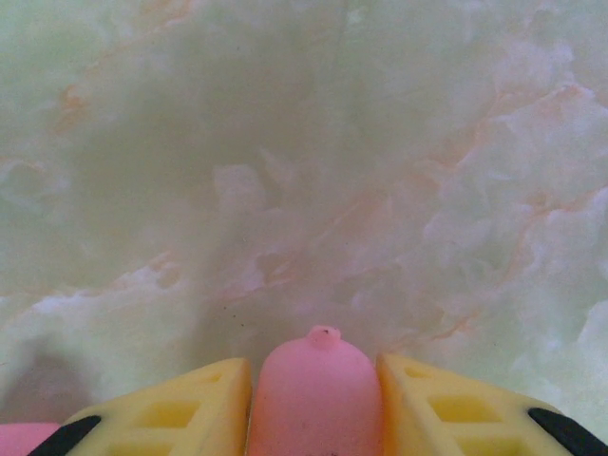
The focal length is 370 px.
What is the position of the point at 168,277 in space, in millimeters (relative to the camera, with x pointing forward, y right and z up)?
(104, -39, -14)

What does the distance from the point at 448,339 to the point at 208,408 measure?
67 millimetres

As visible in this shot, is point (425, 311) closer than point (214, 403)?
No

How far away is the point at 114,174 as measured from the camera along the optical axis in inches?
4.24

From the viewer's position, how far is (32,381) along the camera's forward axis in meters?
0.099

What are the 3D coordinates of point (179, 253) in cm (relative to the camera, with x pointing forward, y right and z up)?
(10.5, -3.6, -0.7)

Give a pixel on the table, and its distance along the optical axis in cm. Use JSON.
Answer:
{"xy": [399, 142], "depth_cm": 11.0}

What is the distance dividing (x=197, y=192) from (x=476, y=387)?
0.278 ft

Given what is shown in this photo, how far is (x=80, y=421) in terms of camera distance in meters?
0.062

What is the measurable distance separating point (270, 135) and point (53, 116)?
0.066m

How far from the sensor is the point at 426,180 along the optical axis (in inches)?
4.25

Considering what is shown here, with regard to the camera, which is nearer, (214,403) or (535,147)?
(214,403)

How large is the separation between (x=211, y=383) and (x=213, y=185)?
5.5 centimetres

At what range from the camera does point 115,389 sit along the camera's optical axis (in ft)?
0.326

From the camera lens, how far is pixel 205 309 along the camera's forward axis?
0.102m

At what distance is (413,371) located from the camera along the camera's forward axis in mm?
80

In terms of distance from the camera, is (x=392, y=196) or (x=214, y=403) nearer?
(x=214, y=403)

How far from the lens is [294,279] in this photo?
0.340 feet
